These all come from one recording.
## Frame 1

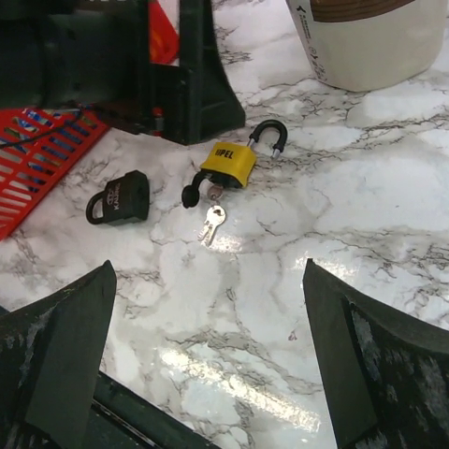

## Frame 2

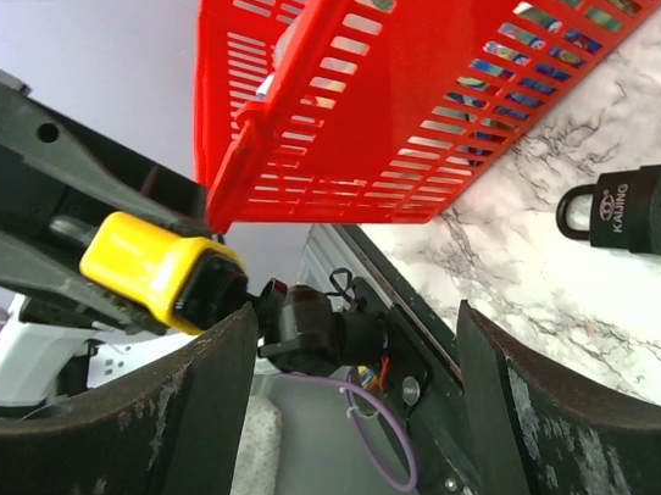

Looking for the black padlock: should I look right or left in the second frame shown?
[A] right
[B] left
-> [A] right
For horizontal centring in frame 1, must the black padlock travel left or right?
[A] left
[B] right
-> [B] right
